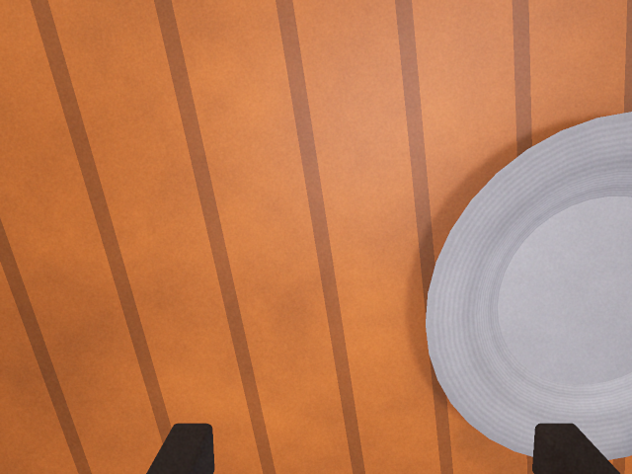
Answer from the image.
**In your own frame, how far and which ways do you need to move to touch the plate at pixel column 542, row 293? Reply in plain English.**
To get to the plate: 9.0 centimetres to the right, 0.1 centimetres up and 12.0 centimetres forward.

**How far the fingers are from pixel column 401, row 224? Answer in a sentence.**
I estimate 12.3 centimetres.

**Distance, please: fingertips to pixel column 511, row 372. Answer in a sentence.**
It's 15.0 centimetres.

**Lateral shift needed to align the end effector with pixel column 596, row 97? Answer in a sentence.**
It's 10.3 centimetres to the right.

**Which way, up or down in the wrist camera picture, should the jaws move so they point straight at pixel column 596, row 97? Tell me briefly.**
Up, as the camera sees it.

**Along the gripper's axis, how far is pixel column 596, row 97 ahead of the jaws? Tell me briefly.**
11.4 centimetres ahead.

